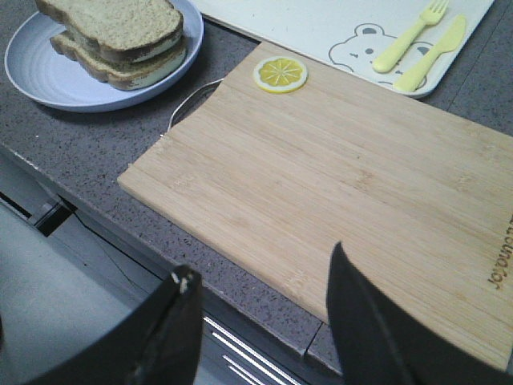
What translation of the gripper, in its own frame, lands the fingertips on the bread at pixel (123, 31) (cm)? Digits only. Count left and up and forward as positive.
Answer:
14.2, 7.3, 34.7
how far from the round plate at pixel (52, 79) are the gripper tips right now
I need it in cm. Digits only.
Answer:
43.8
